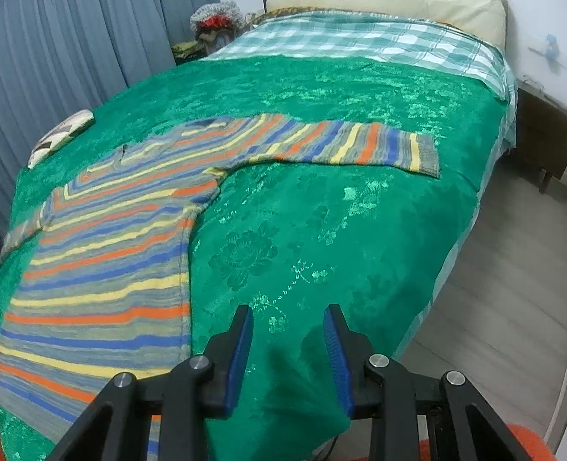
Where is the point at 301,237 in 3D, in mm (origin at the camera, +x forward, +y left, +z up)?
(196, -13, -5)

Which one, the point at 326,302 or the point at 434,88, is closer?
the point at 326,302

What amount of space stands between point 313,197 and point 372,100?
327 millimetres

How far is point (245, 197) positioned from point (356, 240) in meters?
0.118

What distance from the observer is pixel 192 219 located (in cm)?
23.0

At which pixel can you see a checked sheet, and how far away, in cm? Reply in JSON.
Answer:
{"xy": [346, 36], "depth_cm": 97.7}

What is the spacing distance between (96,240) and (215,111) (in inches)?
14.08

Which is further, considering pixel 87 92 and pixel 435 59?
pixel 87 92

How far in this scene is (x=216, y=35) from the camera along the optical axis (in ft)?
6.219

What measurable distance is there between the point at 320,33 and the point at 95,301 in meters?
1.461

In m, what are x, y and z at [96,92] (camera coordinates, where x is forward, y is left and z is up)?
(1.532, 1.571, 1.192)

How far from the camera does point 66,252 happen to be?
0.891ft

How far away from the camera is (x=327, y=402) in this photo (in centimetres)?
13.1

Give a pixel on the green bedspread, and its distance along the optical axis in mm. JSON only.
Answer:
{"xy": [325, 230], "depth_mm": 197}

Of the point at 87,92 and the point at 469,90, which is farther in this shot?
the point at 87,92

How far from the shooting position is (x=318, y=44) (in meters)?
1.017

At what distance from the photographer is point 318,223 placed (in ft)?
0.666

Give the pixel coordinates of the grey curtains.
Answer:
(51, 40)

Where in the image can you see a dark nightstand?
[548, 133]

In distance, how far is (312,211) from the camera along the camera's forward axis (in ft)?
0.699

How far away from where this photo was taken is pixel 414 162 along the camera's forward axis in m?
0.241

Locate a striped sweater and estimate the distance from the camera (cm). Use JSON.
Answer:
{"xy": [114, 251], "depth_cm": 25.1}
